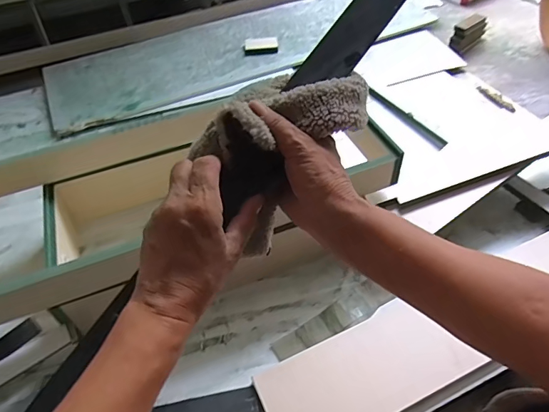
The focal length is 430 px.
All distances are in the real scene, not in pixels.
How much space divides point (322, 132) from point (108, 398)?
24.1 cm

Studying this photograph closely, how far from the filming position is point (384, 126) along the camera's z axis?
1040 millimetres

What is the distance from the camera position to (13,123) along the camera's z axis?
1.06m

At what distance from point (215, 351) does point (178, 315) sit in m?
0.43

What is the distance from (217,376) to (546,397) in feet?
1.57

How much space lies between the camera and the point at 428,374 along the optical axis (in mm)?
587

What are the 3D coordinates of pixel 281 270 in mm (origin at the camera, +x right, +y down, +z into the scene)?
(14, 118, 782)

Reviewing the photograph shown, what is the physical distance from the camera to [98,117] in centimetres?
105.2

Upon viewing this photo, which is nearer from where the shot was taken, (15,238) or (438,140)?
(15,238)

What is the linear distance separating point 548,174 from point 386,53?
1.794 ft

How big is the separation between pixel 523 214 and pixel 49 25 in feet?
4.42

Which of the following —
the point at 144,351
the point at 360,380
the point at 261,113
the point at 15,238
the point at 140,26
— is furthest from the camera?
the point at 140,26

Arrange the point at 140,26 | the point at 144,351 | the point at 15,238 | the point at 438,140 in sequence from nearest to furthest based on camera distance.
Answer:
1. the point at 144,351
2. the point at 15,238
3. the point at 438,140
4. the point at 140,26

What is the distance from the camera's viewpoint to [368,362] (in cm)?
62.2

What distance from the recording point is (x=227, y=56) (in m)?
1.19

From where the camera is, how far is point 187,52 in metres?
1.21

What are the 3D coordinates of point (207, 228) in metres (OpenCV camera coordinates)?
(-0.048, 0.016, 0.309)

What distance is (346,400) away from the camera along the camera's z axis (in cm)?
60.4

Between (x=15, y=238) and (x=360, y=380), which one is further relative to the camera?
(x=15, y=238)

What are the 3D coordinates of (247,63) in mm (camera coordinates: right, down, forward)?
(-73, -393, 1179)

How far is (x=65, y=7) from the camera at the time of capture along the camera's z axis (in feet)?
4.17

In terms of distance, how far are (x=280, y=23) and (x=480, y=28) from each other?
600mm

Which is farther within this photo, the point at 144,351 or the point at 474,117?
the point at 474,117
